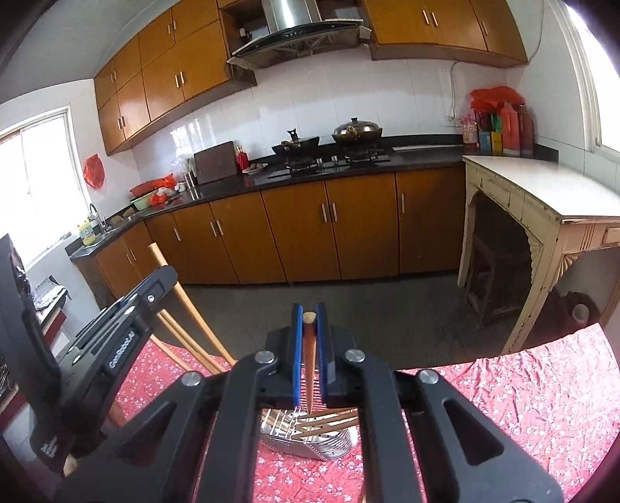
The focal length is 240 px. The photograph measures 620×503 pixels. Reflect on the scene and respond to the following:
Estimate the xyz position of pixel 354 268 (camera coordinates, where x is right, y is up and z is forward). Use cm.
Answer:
(28.4, -10.1, 147.2)

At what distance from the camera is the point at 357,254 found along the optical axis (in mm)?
1408

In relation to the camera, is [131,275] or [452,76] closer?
[452,76]

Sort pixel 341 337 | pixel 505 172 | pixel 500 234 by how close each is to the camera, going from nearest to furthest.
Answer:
pixel 341 337 < pixel 505 172 < pixel 500 234

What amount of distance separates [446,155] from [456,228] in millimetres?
436

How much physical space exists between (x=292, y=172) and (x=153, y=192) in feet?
4.67

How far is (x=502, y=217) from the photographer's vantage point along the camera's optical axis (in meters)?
0.95

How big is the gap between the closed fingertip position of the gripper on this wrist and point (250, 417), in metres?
0.08

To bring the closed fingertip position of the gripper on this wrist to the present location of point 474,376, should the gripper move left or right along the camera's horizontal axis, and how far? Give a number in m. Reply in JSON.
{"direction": "right", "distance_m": 0.279}

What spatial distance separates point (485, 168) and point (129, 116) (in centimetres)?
248.4

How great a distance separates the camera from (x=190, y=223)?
1515mm

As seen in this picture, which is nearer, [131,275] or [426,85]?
[426,85]

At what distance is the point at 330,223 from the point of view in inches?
52.59

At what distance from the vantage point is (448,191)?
109.1cm

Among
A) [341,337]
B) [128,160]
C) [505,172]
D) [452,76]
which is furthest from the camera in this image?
[128,160]

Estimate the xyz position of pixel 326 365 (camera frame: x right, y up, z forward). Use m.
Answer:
(0.006, -0.040, 0.078)

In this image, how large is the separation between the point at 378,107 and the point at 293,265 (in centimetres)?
125.7

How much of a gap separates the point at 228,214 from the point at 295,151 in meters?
0.56

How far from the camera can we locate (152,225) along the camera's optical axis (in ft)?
5.30

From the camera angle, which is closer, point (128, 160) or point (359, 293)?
point (359, 293)

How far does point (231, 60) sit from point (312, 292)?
62.99 inches

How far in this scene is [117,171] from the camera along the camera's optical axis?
1748 millimetres

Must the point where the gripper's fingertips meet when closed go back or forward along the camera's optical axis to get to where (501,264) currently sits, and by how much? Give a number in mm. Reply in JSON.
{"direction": "forward", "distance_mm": 639}

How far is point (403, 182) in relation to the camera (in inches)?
44.33

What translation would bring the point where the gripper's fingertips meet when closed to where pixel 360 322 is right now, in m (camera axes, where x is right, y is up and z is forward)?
(0.276, -0.344, 1.110)

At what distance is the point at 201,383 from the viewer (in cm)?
6.4

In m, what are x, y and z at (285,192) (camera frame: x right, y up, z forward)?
(-0.132, 0.332, 1.287)
